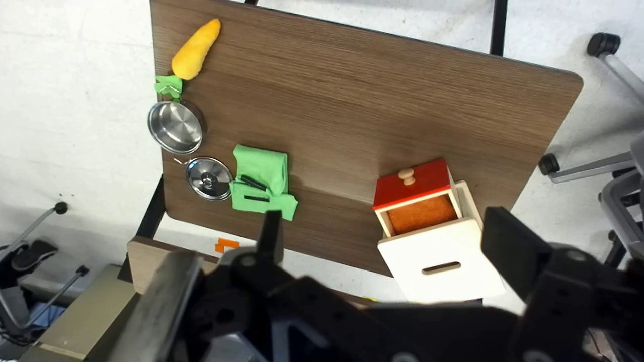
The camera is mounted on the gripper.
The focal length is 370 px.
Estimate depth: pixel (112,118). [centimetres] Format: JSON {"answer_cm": 157.2}
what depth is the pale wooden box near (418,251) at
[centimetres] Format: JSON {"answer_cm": 54.3}
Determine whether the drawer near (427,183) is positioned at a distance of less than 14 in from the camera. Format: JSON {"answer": false}
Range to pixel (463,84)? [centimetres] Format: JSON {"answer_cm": 53.0}
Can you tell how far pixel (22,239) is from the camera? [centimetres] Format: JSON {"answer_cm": 200.6}
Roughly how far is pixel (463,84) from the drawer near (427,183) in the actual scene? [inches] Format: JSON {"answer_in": 5.9}
